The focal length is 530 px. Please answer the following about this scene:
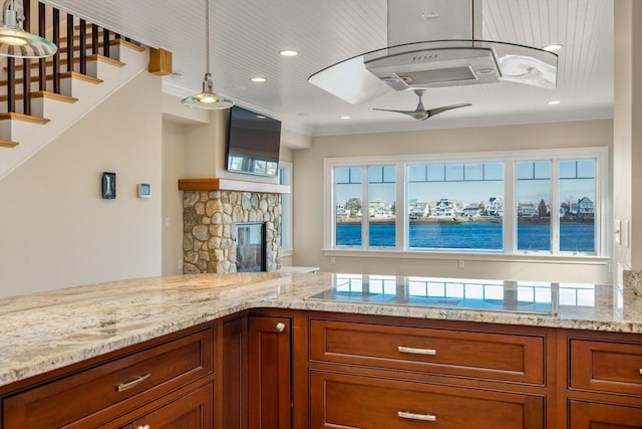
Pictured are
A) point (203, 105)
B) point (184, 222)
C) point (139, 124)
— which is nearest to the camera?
point (203, 105)

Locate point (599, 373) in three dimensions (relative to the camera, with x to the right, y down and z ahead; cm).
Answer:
(95, 54, 182)

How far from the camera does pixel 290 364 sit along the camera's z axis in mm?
2258

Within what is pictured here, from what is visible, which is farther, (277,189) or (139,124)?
(277,189)

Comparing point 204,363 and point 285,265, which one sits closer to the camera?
point 204,363

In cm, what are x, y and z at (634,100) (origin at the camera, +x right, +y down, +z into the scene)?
(143, -52, 245)

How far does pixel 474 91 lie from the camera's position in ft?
19.1

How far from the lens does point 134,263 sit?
172 inches

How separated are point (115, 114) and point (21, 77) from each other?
1.04m

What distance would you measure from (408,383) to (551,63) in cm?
145

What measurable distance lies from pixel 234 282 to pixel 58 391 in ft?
4.59

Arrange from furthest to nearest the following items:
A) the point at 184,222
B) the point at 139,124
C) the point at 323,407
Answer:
the point at 184,222
the point at 139,124
the point at 323,407

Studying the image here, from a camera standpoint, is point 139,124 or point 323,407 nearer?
point 323,407

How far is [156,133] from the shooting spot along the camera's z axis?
4.58 meters

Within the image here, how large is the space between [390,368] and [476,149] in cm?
598

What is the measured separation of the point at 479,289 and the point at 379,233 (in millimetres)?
5709

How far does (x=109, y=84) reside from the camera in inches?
161

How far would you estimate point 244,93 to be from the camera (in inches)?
238

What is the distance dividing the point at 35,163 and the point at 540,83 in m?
3.11

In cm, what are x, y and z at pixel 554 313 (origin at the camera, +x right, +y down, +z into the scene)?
(83, 36, 191)

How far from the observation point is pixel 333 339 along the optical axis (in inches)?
86.5

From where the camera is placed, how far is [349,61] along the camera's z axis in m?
2.46

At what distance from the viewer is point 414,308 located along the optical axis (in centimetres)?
204
